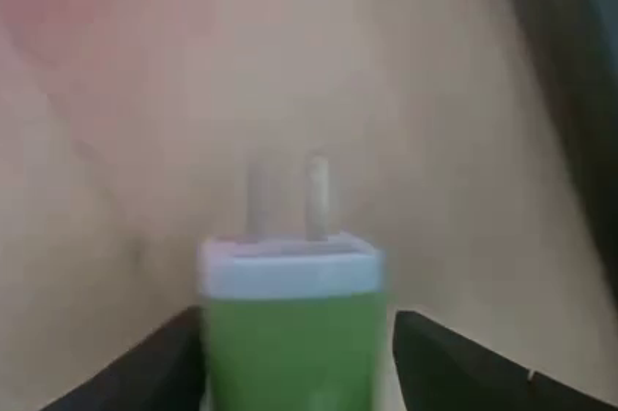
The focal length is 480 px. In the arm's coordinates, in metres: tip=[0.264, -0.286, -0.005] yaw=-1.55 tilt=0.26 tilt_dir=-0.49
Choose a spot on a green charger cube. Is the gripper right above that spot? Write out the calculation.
Green charger cube: pixel (293, 351)
Spot straight below the gripper: (302, 339)
Gap right in the picture ≈ -0.007 m
Gap up in the picture ≈ 0.005 m, ignoring height (the point only appears below the landing spot because of the viewpoint)
Picture right, in the arm's axes = (cos(yaw), sin(yaw)) = (cos(-1.55), sin(-1.55)) = (0.021, -1.000)
Picture up, in the arm's axes = (-sin(yaw), cos(yaw)) = (1.000, 0.021)
Move = gap right * picture right + gap up * picture up = -0.007 * (0.021, -1.000) + 0.005 * (1.000, 0.021) = (0.005, 0.007) m
Target = tip + move = (0.264, -0.286) + (0.005, 0.007) = (0.269, -0.279) m
Distance to move = sqrt(0.005^2 + 0.007^2) = 0.009 m
Lined up (within 0.02 m)? 0.009 < 0.02, so yes
